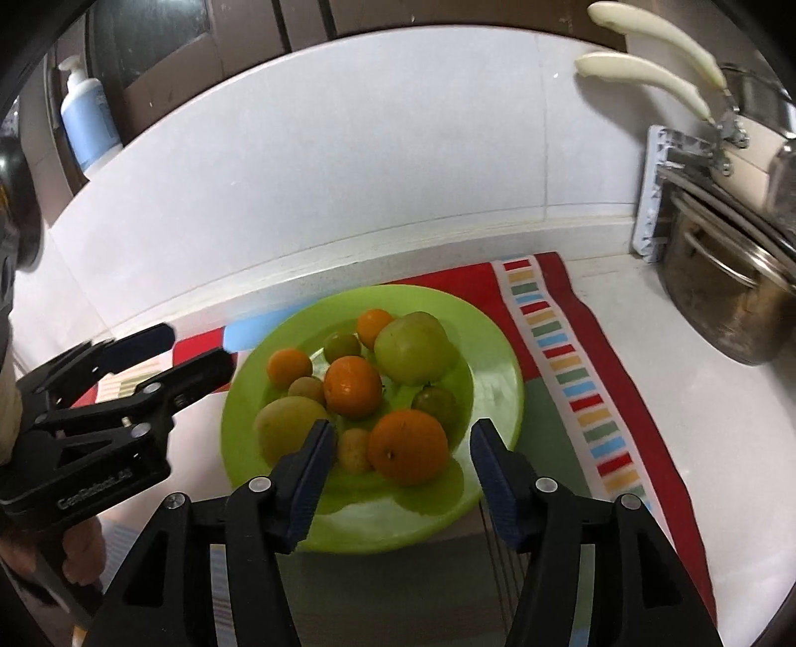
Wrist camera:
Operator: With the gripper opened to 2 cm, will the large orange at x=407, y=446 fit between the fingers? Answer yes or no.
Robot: No.
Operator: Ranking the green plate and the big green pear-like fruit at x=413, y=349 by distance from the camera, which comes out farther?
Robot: The big green pear-like fruit.
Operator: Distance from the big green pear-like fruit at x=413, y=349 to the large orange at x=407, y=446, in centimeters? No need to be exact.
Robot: 7 cm.
